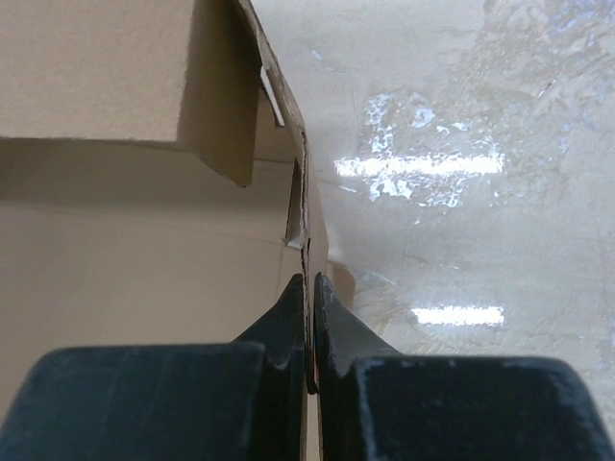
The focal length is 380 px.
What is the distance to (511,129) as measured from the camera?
257 millimetres

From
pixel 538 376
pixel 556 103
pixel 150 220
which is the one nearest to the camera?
pixel 538 376

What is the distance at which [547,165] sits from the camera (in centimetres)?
25.6

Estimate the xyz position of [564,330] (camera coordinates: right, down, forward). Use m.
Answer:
(0.174, 0.066, 0.261)

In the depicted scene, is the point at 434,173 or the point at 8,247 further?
the point at 8,247

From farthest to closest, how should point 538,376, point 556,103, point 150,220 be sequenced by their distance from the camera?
point 150,220, point 556,103, point 538,376

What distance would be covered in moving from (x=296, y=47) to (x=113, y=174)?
0.169 meters

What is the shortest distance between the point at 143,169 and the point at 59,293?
0.125 m

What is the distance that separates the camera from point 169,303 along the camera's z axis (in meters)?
0.293

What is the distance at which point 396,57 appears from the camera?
0.863ft

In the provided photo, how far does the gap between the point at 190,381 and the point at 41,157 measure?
34.5 cm

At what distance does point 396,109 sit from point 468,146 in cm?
5.6

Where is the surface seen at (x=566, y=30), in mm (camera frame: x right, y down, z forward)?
(167, -137, 249)

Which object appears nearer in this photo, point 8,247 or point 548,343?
point 548,343

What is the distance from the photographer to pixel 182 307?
0.292m

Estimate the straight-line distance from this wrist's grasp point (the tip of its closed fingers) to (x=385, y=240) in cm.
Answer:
13.4

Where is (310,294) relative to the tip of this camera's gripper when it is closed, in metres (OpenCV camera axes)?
(0.000, 0.000, -0.030)

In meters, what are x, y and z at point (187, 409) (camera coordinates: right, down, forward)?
(-0.010, 0.014, 0.031)

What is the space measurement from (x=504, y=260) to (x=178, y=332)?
248 mm

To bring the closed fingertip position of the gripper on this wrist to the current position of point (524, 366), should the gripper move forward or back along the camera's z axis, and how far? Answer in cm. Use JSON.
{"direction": "back", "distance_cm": 11.7}

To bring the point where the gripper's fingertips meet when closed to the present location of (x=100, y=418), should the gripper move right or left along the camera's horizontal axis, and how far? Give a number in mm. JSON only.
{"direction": "left", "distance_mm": 16}

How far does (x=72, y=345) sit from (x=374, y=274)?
25.0 centimetres

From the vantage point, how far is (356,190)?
27.2cm

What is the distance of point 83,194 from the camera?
0.970 feet

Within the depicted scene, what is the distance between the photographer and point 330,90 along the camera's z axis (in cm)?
27.0

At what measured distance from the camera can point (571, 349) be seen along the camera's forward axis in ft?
0.857
